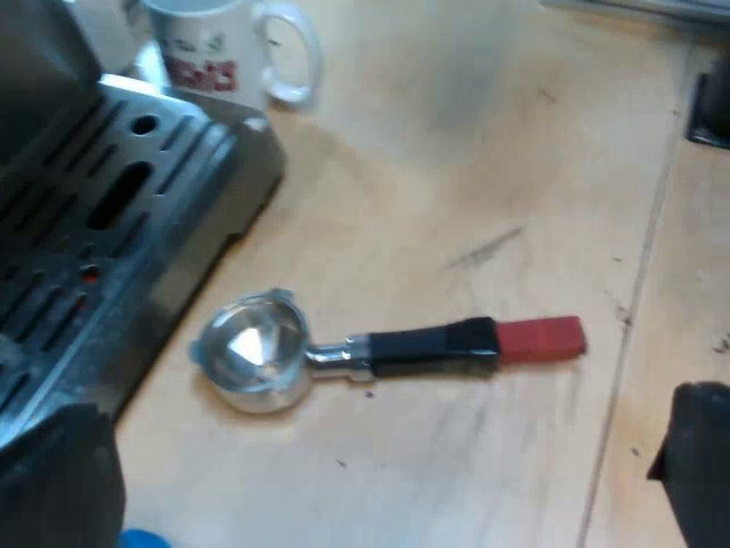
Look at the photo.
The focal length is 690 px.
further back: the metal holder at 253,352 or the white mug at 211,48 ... white mug
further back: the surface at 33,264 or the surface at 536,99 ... surface at 536,99
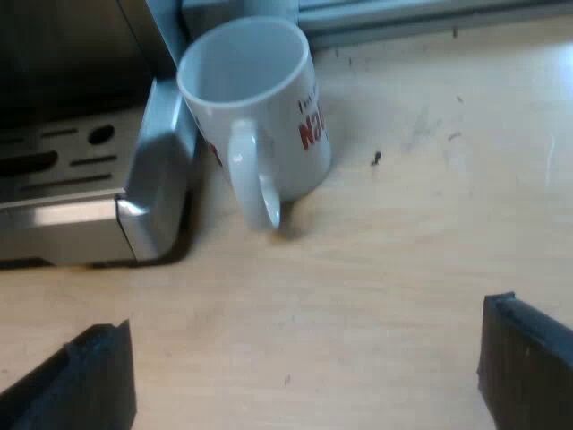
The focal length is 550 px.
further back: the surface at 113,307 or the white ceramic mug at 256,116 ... surface at 113,307
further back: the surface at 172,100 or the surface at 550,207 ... surface at 172,100
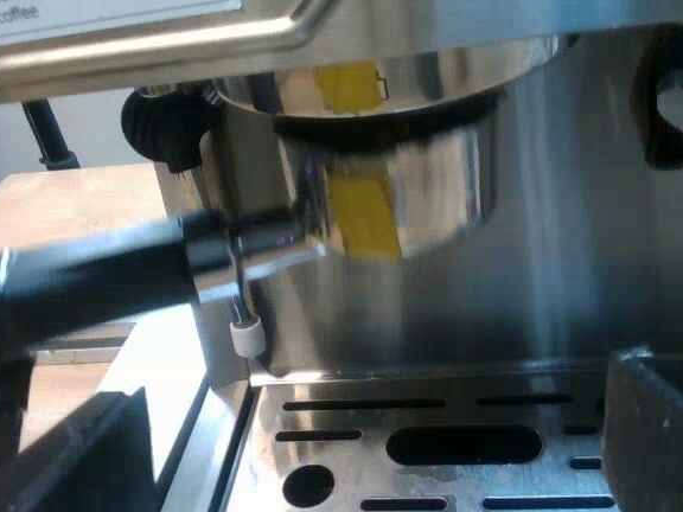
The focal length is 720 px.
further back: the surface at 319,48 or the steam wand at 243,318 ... steam wand at 243,318
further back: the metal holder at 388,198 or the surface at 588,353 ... surface at 588,353
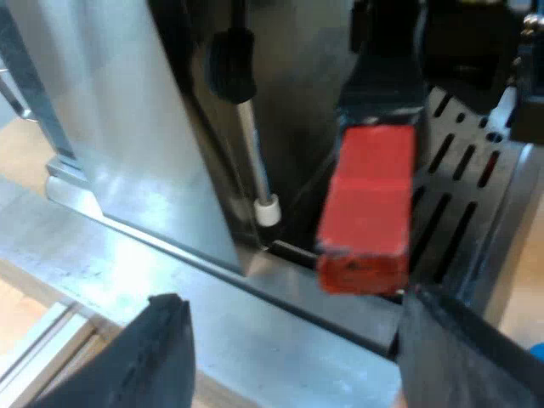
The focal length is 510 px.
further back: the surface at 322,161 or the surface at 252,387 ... surface at 322,161
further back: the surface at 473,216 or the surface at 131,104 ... surface at 473,216
